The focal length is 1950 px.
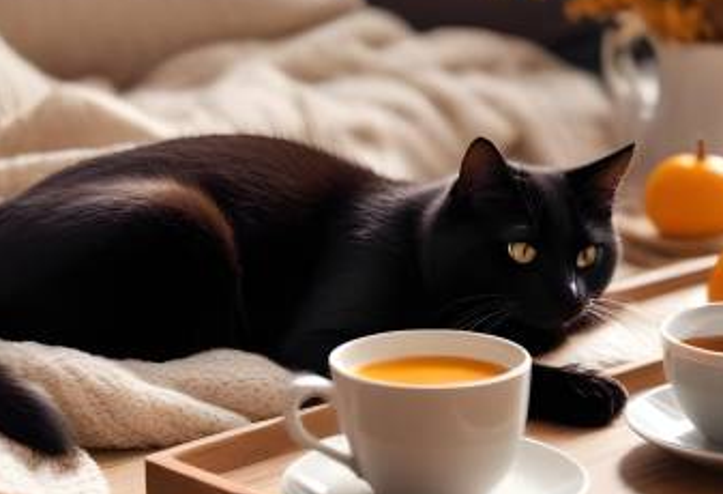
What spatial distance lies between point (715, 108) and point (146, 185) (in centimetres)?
77

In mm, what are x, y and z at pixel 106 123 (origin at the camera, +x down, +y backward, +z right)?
(-132, -2068, -273)

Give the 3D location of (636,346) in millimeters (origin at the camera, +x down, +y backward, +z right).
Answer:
(77, -1521, 212)

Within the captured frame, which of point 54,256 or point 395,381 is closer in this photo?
point 395,381

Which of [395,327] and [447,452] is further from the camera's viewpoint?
[395,327]

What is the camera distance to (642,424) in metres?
1.28

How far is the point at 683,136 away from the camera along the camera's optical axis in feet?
6.71

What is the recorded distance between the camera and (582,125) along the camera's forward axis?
2381 millimetres

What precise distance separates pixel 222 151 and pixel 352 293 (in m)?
0.18

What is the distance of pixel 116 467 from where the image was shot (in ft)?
4.31

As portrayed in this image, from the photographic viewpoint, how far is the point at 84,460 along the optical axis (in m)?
1.28

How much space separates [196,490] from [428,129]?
1139 millimetres

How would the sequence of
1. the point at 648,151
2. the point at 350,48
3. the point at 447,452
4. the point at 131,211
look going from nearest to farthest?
the point at 447,452
the point at 131,211
the point at 648,151
the point at 350,48

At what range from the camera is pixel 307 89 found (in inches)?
92.6

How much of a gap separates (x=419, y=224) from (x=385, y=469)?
16.0 inches

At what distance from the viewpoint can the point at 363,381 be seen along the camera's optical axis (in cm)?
109

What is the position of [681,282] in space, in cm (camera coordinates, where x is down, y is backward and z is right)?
(3, -169, 27)

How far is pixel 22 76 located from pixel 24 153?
0.53 ft

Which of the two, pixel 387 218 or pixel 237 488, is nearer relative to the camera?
pixel 237 488

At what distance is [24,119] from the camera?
6.91 ft

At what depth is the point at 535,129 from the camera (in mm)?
2331

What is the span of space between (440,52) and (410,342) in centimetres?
135

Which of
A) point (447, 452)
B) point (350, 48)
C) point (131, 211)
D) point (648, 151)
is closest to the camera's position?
point (447, 452)
